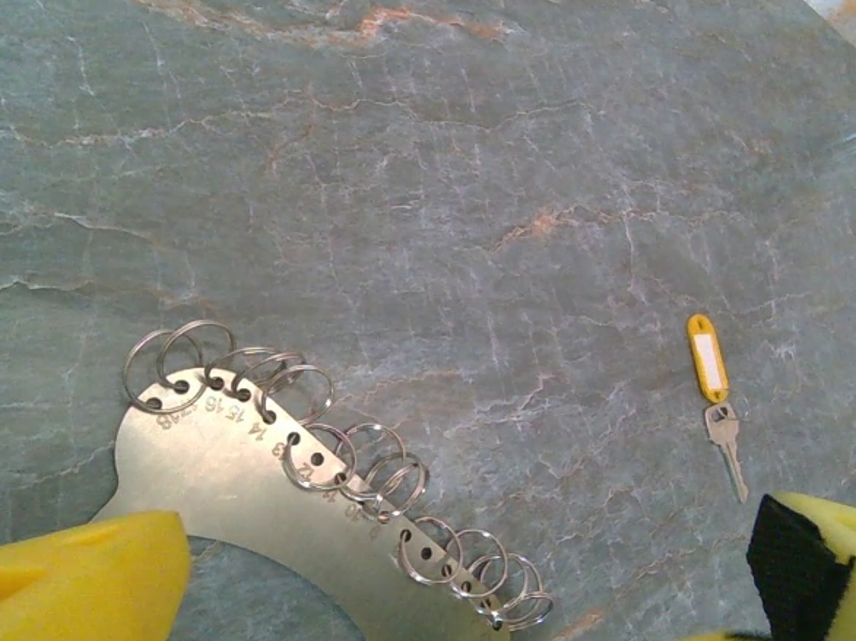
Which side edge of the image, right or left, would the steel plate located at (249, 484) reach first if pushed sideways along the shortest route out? left
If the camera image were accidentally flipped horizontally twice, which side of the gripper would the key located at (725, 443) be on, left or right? right
